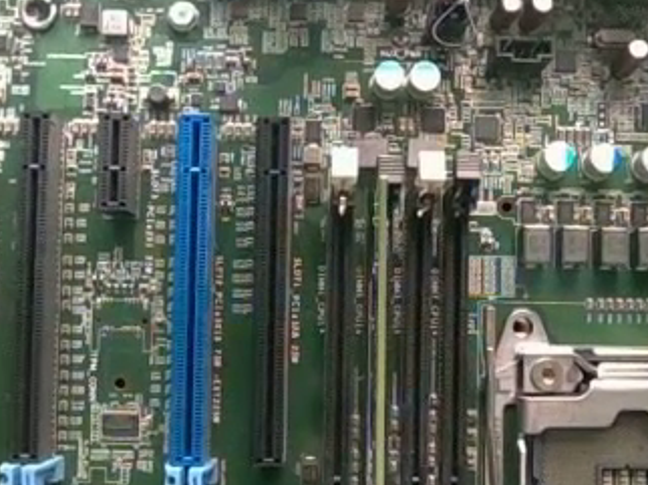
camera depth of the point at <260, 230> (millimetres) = 208
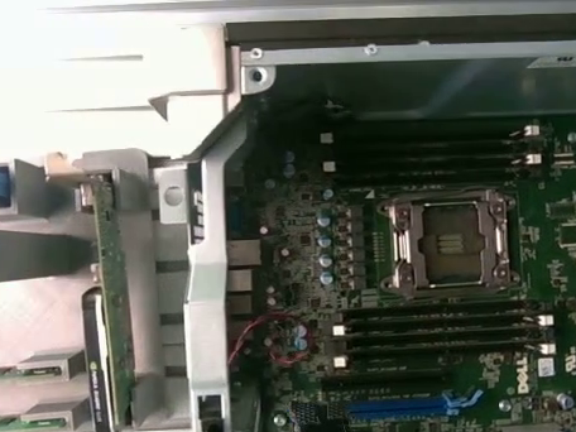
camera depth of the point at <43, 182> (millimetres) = 370
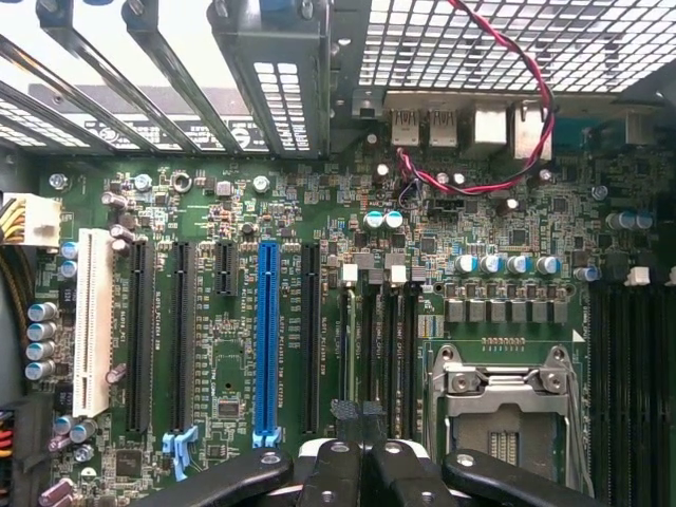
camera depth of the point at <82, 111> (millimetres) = 155
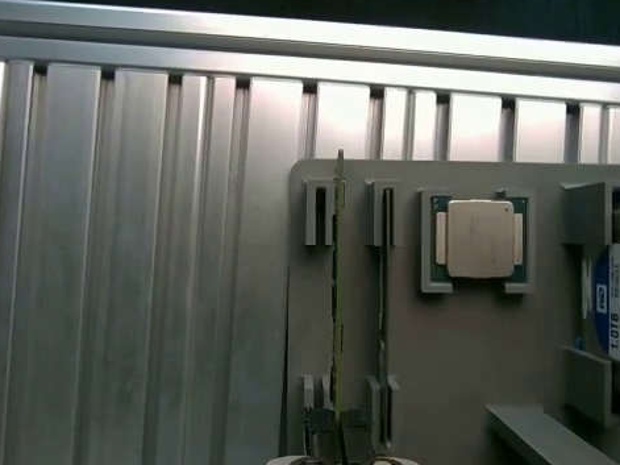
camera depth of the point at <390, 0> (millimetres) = 1176
